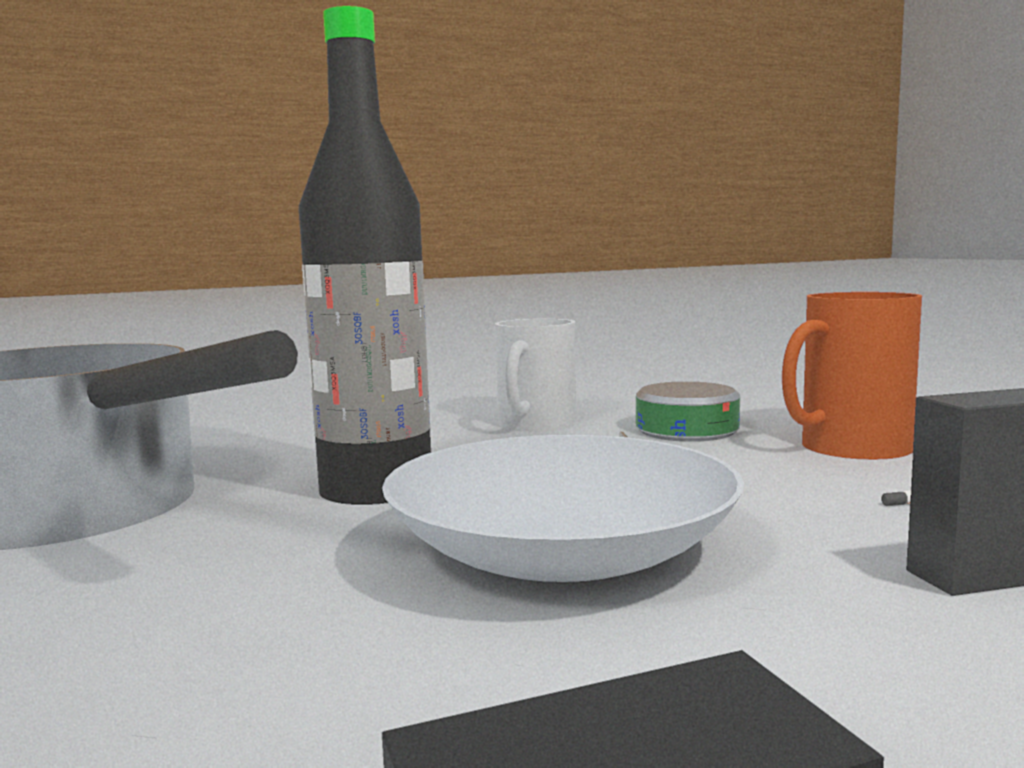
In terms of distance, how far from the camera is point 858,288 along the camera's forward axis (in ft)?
7.46

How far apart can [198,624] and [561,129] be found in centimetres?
358.0

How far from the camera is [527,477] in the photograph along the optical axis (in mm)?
505

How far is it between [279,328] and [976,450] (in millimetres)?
1452

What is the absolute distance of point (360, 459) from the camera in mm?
516

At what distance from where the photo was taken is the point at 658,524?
1.478 ft

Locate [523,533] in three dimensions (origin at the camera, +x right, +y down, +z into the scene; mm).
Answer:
(6, 81, 451)

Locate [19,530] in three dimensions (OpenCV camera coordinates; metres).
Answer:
(-0.274, 0.081, 0.461)

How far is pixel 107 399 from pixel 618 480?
0.29 metres

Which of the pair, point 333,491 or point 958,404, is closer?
point 958,404

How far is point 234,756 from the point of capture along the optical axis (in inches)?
10.55

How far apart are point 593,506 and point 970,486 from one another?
0.652 ft

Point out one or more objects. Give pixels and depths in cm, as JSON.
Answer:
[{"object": "bowl", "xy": [563, 503], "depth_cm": 49.1}, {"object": "mug", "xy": [856, 374], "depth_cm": 58.2}]

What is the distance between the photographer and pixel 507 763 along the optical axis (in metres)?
0.21

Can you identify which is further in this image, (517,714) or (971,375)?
(971,375)

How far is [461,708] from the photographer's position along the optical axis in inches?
11.48

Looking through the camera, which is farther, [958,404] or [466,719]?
[958,404]

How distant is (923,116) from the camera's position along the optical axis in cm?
417.5
